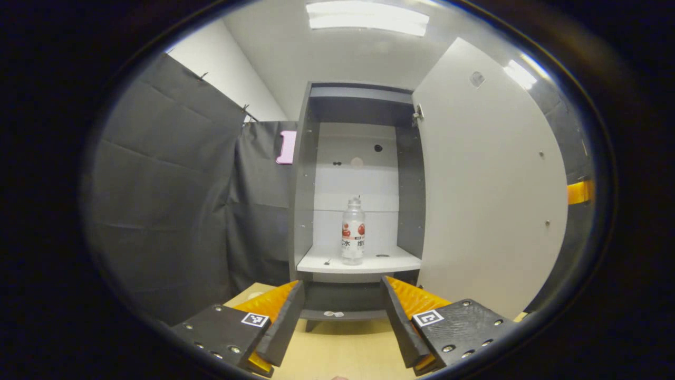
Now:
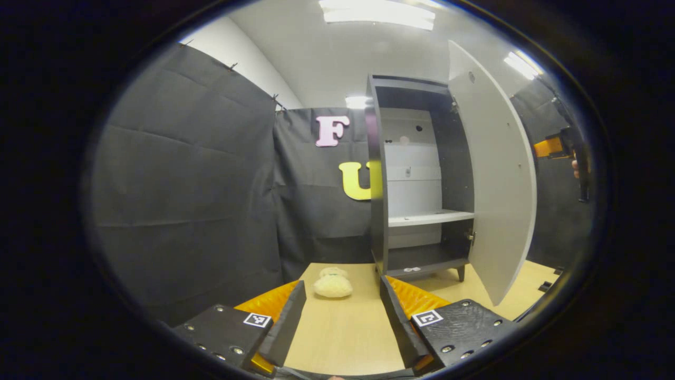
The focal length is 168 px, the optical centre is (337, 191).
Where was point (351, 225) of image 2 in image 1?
hidden
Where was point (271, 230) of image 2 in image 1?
[223, 246]
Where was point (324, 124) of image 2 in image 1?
[287, 139]
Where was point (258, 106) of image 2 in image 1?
[223, 118]
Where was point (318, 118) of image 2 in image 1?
[283, 132]
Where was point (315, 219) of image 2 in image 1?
[263, 241]
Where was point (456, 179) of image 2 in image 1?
[411, 214]
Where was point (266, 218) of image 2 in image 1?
[217, 234]
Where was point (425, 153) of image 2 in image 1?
[382, 178]
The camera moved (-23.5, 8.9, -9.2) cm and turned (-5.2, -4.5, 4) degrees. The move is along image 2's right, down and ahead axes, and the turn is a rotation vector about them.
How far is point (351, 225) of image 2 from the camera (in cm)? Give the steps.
Match in image 1: hidden, so can't triangulate
Depth ≈ 118.2 cm
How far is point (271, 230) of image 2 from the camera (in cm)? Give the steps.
Match in image 1: (223, 246)
Lens distortion: too large to triangulate
Depth ≈ 115.3 cm
